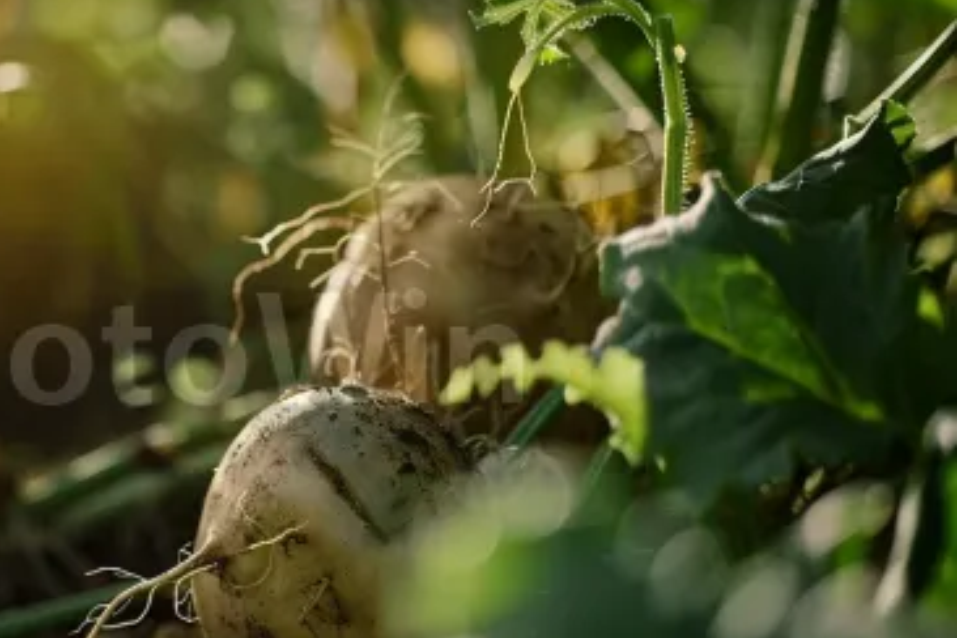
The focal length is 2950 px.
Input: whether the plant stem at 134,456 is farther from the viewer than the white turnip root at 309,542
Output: yes
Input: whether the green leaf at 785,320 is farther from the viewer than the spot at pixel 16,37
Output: no
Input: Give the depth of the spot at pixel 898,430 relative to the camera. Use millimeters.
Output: It's 702 millimeters away.
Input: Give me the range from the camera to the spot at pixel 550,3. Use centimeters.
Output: Close to 81.4 centimeters.
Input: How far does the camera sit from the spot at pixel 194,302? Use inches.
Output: Around 50.0 inches.
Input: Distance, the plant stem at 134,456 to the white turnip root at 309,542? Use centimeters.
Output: Roughly 24.2 centimeters.
